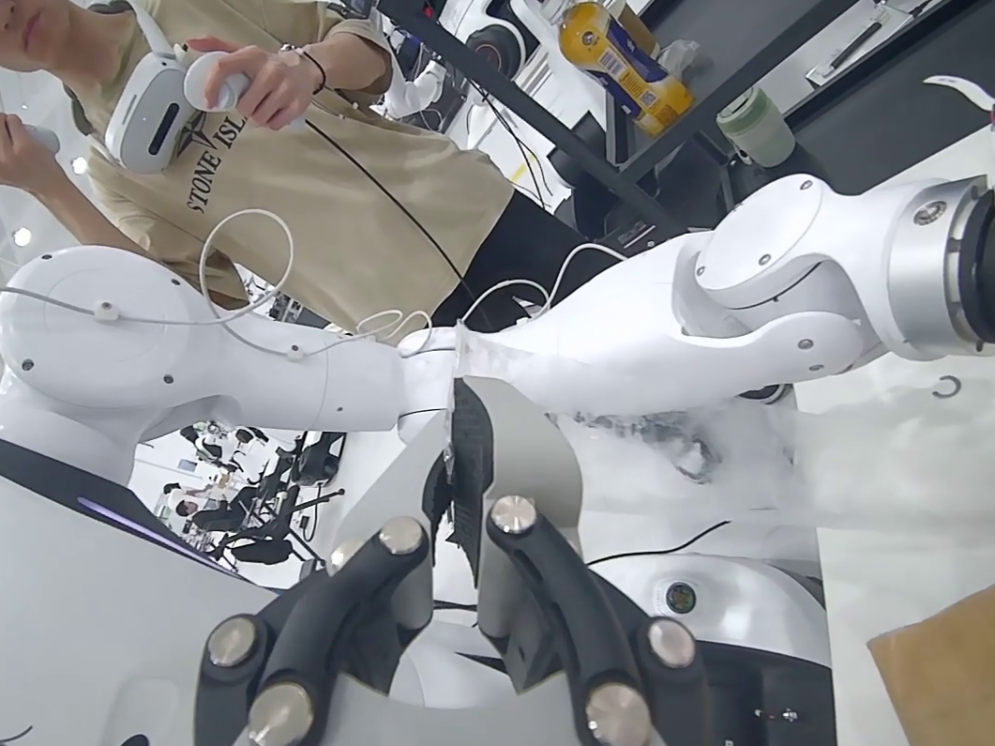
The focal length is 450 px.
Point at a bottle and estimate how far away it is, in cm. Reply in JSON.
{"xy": [595, 42], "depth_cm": 45.7}
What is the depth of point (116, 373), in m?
0.265
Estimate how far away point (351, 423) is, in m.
0.401
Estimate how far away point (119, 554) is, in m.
0.219
